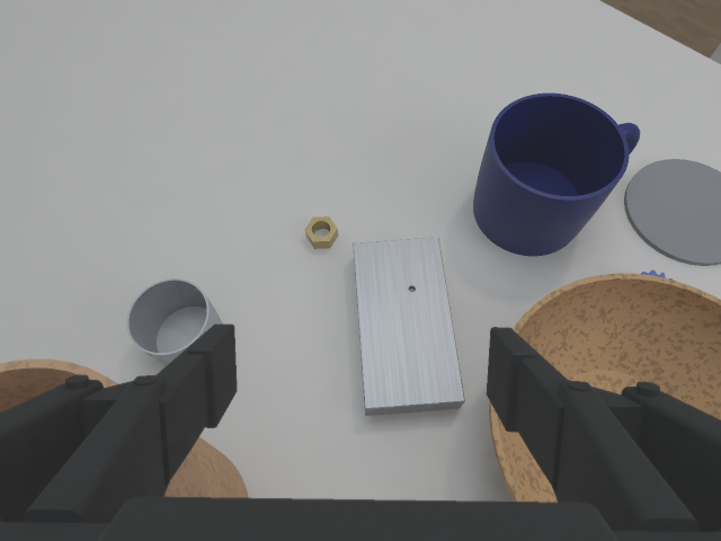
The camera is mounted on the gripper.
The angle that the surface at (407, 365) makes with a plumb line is 90 degrees.
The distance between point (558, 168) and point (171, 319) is 11.1 inches.
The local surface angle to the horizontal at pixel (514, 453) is 49 degrees.
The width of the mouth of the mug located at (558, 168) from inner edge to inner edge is 2.9 inches.
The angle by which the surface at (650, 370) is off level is 34 degrees.
